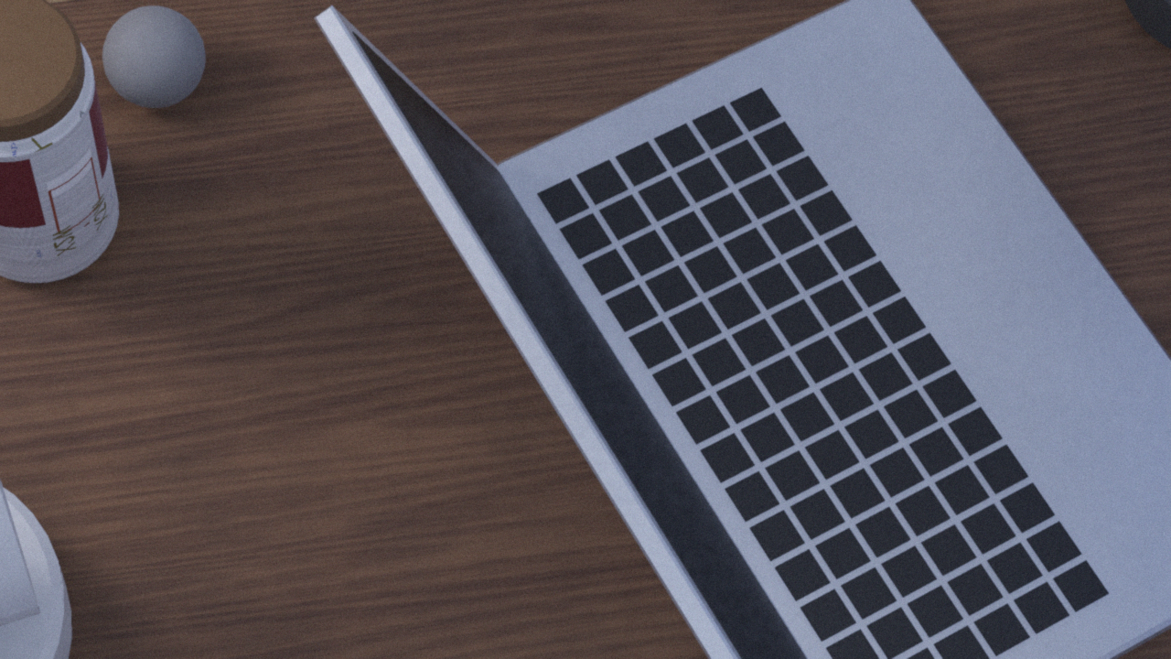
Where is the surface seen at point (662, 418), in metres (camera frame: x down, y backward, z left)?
(0.036, -1.077, -0.031)

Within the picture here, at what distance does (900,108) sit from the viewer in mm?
1148

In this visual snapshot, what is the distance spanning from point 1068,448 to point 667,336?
0.169 meters

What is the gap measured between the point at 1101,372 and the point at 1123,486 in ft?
0.168

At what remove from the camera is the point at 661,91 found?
114.5 centimetres

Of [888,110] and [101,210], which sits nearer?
[101,210]

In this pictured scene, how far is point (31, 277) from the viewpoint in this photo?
108.8 centimetres

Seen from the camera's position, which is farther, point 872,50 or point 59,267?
point 872,50

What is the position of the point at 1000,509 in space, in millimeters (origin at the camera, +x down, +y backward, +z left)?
(72, -1068, -166)

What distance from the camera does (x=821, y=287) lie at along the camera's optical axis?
110.7 centimetres

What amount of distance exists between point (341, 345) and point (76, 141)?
5.72 inches

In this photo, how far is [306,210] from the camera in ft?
3.680

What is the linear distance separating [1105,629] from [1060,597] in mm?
21

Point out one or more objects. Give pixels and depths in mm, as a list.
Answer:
- laptop (826, 348): 1094 mm

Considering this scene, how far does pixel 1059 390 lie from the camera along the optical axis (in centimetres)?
109.4

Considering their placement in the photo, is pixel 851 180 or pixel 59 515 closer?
pixel 59 515

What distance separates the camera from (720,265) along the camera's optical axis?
43.62 inches

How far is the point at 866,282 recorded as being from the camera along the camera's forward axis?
3.638 ft
